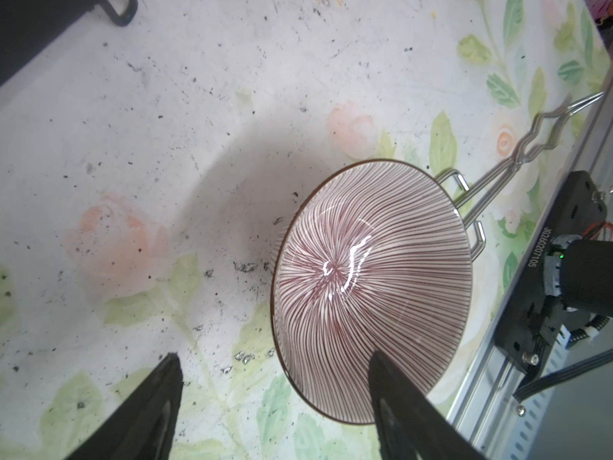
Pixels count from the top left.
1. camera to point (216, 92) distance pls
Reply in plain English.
The scene depth at point (216, 92) is 0.141 m.
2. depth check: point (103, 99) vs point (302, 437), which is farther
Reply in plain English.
Of point (103, 99) and point (302, 437), the one with the larger depth is point (302, 437).
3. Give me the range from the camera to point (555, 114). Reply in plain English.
Point (555, 114) is at a depth of 0.288 m.
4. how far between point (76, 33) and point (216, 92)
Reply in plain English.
In the real scene, point (76, 33) and point (216, 92) are separated by 0.069 m, point to point.
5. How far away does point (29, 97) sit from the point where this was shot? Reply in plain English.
The camera sees point (29, 97) at a depth of 0.103 m.
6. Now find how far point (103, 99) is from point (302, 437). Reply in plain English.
Straight-line distance, point (302, 437) to point (103, 99): 0.225 m.
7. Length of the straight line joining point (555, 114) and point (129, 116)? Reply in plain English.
Going straight from point (555, 114) to point (129, 116) covers 0.381 m.
